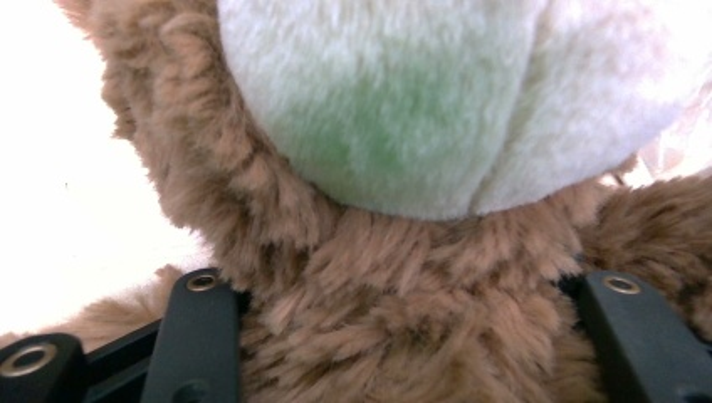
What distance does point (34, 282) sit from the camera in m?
0.136

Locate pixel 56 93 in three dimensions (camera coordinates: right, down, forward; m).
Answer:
(-0.137, -0.050, 0.165)

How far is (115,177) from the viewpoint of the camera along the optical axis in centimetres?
15.2

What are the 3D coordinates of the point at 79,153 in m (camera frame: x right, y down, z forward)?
(-0.118, -0.021, 0.155)

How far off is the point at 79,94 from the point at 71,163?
35 mm

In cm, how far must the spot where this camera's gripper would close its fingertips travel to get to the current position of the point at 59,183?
13.8

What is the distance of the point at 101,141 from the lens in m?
0.157

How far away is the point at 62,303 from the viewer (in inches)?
5.28

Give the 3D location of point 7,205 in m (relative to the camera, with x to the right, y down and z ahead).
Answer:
(-0.140, 0.001, 0.146)

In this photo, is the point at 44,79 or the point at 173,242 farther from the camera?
the point at 44,79

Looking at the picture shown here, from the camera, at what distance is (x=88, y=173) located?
15.2 centimetres

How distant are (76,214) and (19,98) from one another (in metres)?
0.067

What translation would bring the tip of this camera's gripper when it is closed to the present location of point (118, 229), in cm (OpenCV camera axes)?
(-10.4, 0.3, 3.1)

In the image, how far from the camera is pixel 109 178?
15.2cm

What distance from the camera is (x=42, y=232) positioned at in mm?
143

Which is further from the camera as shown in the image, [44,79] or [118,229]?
[44,79]

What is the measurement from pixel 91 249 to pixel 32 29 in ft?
0.397

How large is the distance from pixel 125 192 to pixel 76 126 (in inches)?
1.63

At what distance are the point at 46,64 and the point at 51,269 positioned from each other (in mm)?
100

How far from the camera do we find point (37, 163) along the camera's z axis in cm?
15.3

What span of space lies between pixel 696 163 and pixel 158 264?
0.776 feet

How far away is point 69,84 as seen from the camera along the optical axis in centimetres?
16.7
